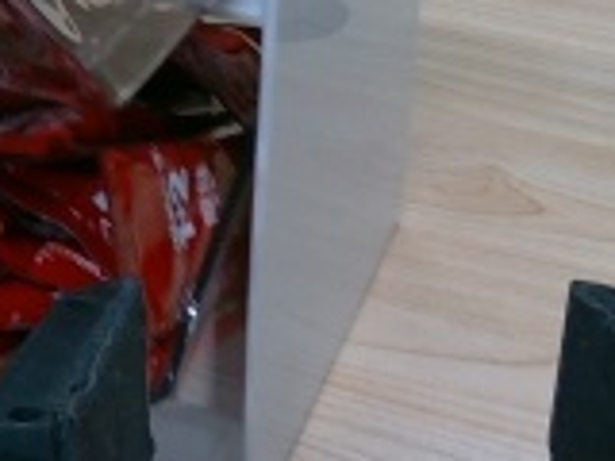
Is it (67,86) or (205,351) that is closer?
(67,86)

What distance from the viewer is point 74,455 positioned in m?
0.07

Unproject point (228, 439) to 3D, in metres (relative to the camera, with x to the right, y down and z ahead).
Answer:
(-0.022, 0.058, 0.225)

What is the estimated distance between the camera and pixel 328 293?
0.22 m

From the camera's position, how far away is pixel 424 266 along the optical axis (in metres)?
0.27

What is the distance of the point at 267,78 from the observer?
14.3cm

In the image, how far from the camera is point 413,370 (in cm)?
24.4

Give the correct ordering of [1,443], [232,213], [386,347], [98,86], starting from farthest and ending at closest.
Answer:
1. [386,347]
2. [232,213]
3. [98,86]
4. [1,443]

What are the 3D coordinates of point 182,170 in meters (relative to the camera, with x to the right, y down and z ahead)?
(-0.021, -0.010, 0.143)

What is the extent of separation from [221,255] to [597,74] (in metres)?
0.24

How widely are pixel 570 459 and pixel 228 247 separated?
0.08m

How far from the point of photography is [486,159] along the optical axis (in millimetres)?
312

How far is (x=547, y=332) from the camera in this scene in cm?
25.3

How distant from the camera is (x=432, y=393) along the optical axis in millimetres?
239

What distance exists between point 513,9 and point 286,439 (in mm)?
249

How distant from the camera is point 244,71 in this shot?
0.16 metres

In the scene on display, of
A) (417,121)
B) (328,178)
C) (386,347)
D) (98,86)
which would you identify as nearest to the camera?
(98,86)

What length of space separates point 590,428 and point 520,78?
0.883ft

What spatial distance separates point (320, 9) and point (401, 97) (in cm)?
8.9

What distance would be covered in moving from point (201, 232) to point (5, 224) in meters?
0.04

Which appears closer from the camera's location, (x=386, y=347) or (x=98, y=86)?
(x=98, y=86)

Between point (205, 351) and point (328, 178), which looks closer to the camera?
point (205, 351)

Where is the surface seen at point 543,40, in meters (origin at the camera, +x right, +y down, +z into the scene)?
(0.100, -0.080, 0.367)
